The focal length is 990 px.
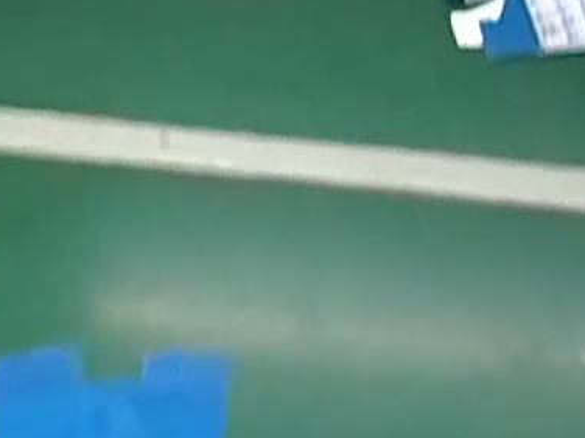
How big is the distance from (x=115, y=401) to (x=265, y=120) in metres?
0.583

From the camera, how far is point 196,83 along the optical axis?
38.12 inches

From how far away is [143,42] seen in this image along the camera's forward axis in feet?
3.190

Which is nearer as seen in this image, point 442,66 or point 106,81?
point 442,66

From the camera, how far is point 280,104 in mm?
936

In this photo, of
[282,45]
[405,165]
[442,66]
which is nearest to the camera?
[405,165]

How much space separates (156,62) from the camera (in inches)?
38.38

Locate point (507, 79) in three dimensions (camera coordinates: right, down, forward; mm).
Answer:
(173, -112, 784)

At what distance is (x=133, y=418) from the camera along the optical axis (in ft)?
1.258

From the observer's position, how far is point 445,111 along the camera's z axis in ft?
2.747

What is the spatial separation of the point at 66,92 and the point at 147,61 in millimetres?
88

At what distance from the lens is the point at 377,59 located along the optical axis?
0.862 m

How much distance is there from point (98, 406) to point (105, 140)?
37.6 centimetres

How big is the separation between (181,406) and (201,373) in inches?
0.71

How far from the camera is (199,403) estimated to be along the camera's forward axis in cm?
38.4

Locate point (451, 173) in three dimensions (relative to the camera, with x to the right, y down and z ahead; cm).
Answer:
(11.9, -3.4, 72.9)

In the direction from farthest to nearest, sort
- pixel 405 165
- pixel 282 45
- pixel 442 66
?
pixel 282 45 > pixel 442 66 > pixel 405 165

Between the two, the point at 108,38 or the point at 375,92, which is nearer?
the point at 375,92

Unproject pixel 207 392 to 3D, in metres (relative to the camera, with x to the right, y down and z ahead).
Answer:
(-0.033, 0.067, 0.388)

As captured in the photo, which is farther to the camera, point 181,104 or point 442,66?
point 181,104

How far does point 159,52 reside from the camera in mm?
970

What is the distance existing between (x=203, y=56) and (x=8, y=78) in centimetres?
19.7

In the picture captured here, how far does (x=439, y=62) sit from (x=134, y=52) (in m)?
0.317
